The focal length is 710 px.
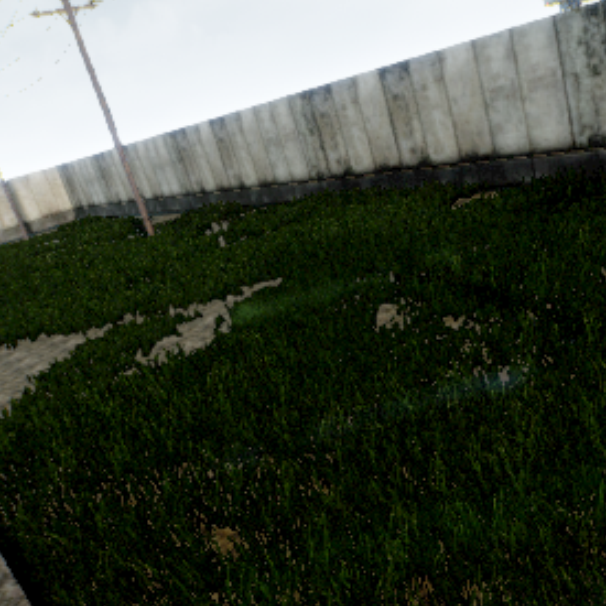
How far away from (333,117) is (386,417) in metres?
17.3

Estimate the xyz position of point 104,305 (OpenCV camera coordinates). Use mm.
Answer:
(-4693, 92, 17371)

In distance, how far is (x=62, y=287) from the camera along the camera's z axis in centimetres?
2227

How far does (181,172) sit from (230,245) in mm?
13903

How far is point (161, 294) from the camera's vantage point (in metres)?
16.7

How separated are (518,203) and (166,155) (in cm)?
2303

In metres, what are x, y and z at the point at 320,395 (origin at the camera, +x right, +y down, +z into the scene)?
(0.23, 1.10, 8.22)

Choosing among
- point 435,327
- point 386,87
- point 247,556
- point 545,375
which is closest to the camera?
point 247,556

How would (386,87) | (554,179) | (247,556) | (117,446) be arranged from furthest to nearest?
(386,87) > (554,179) > (117,446) > (247,556)

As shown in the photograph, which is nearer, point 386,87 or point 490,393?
point 490,393

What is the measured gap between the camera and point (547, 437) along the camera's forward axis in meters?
6.01

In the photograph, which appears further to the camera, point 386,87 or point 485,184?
point 386,87

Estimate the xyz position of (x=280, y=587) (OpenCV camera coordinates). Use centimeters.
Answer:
(-16, 222, 541)

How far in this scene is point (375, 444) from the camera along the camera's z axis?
6660 mm

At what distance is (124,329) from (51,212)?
37686 millimetres

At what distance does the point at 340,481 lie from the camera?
6.16 m

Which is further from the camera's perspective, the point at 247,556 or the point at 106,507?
the point at 106,507

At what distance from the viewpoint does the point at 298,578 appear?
5.40 metres

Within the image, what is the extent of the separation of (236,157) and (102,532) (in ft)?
77.2

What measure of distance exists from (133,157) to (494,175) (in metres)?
24.1

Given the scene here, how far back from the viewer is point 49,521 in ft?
25.8

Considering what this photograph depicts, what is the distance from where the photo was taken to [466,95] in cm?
1823

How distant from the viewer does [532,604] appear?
4.13 m
